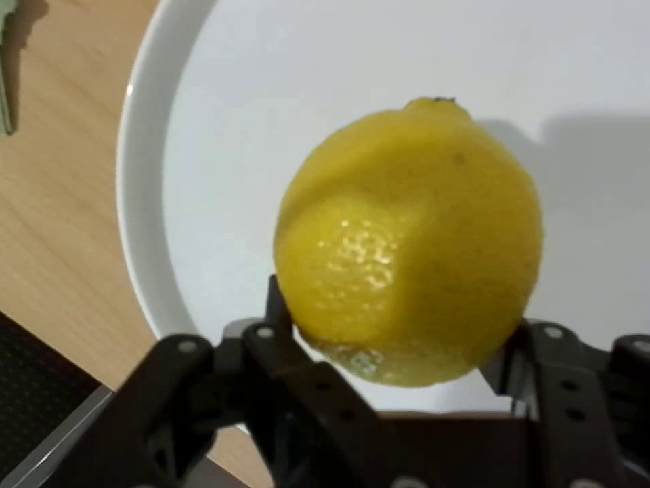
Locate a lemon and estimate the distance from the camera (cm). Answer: column 409, row 245, 11.5 centimeters
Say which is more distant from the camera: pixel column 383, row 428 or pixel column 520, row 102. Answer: pixel column 520, row 102
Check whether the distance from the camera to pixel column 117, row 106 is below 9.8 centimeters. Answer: nope
